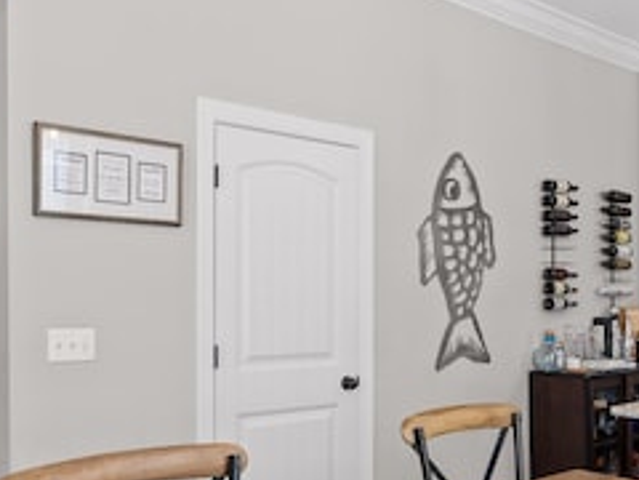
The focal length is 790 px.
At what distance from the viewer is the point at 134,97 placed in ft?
9.26

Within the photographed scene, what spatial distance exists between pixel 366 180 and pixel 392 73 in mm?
533

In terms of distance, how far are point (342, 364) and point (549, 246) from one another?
1.55 m

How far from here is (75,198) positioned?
264 cm

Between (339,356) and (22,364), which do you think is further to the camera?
(339,356)

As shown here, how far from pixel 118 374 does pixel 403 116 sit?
5.74ft

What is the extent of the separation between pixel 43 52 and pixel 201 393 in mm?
1272

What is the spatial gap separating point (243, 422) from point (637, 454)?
2241 millimetres

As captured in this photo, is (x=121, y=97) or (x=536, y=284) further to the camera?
(x=536, y=284)

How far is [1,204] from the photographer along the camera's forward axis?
102 inches

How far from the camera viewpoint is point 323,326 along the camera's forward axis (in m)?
3.27

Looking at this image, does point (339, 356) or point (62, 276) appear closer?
point (62, 276)

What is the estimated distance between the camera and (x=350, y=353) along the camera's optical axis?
3336 mm

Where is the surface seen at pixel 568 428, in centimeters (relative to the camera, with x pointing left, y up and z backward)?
(-126, -95, -384)

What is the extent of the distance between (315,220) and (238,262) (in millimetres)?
414

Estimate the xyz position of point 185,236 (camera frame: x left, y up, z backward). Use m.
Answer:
(0.48, 0.01, -2.91)

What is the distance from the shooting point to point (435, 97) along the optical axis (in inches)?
149

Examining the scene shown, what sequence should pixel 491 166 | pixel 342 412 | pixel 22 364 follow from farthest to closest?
1. pixel 491 166
2. pixel 342 412
3. pixel 22 364

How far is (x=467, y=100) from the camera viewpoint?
3.91 metres

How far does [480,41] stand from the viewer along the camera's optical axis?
4.00 metres

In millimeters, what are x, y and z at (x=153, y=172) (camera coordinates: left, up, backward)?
(577, 229, -2830)

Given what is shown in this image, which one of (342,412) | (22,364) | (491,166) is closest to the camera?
(22,364)

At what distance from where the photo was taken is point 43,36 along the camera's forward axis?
8.66ft
